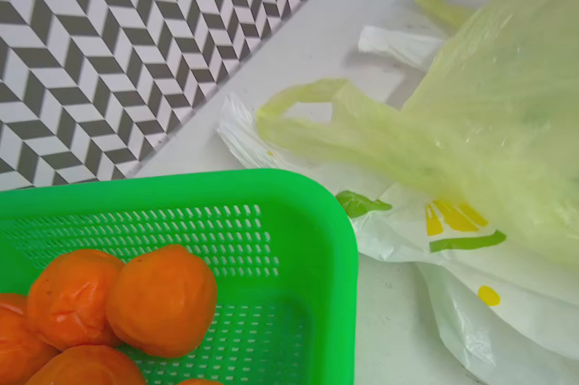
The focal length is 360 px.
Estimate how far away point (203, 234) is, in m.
0.26
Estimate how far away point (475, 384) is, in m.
0.22
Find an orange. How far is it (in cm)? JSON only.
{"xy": [163, 291], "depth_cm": 22.9}
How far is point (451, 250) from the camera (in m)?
0.20
